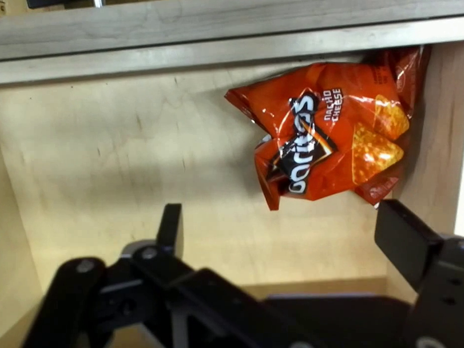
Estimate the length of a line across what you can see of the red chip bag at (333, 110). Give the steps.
True size ≈ 9.5 cm
Endpoints: (325, 62), (348, 190)
Apparent size = √((348 - 325)² + (190 - 62)²) = 130 px
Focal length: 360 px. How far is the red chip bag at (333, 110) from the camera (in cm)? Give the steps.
Distance = focal length · true size / apparent size = 360 · 9.5 / 130 = 26.3 cm
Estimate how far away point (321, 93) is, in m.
0.25
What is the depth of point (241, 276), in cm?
35.3
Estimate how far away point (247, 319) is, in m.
0.08
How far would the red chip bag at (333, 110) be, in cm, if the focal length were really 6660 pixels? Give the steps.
Distance = focal length · true size / apparent size = 6660 · 9.5 / 130 = 486.7 cm
